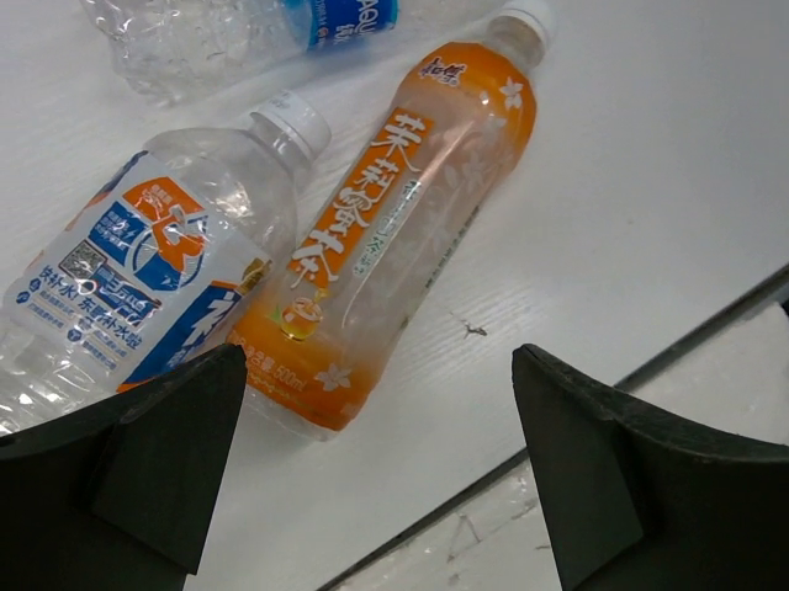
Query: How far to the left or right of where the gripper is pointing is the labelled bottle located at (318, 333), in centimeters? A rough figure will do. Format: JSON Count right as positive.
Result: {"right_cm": -2}
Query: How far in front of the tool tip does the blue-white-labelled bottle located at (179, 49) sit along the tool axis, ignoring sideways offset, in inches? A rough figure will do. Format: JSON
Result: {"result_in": 5}
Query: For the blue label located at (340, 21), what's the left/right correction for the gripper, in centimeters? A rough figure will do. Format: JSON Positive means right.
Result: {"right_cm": -2}
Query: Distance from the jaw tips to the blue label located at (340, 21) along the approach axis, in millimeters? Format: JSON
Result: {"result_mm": 139}
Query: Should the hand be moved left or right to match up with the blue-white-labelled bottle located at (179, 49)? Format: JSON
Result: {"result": "left"}
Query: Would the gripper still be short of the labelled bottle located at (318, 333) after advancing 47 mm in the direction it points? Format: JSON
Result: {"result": false}
